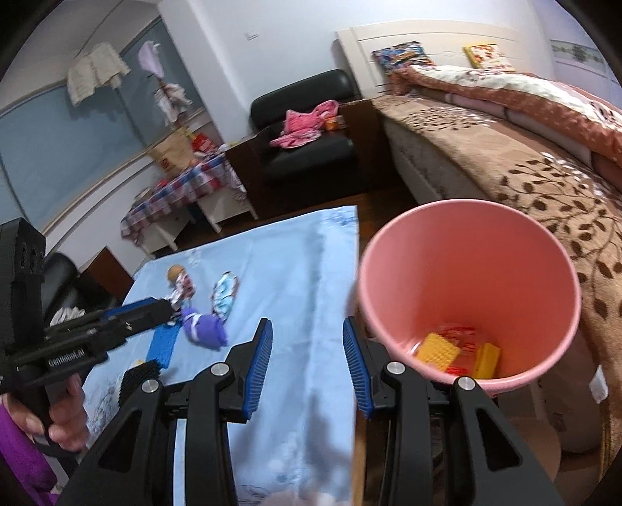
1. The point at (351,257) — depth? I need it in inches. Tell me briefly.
The depth is 11.6 inches.
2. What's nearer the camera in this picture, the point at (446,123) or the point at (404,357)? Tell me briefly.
That's the point at (404,357).
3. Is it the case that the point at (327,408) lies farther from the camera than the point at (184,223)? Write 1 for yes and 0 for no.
0
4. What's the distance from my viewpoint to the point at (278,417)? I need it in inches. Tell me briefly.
The point at (278,417) sits about 6.8 inches away.
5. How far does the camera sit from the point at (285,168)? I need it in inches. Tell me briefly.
50.6 inches.
